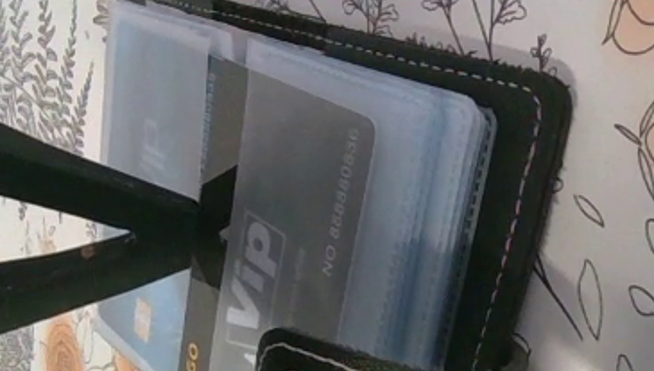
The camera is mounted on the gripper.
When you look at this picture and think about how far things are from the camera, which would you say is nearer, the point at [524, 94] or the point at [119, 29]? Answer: point at [524, 94]
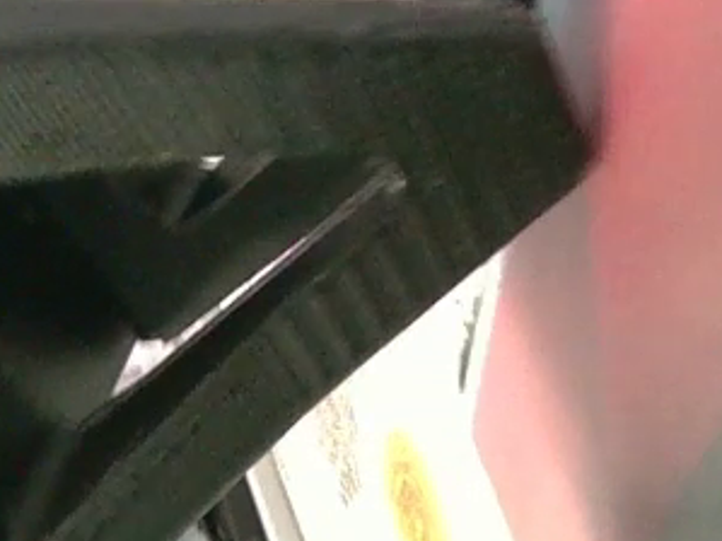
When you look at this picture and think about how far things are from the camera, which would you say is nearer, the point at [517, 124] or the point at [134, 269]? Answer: point at [517, 124]
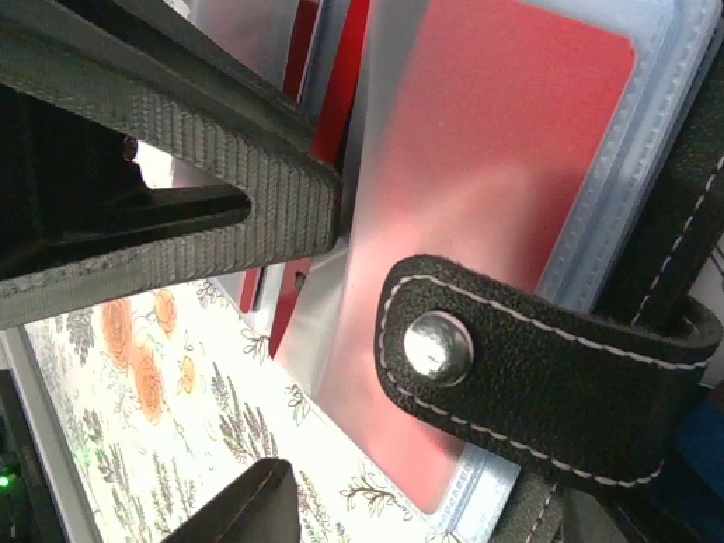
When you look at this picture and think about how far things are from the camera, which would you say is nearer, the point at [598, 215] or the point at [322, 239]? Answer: point at [598, 215]
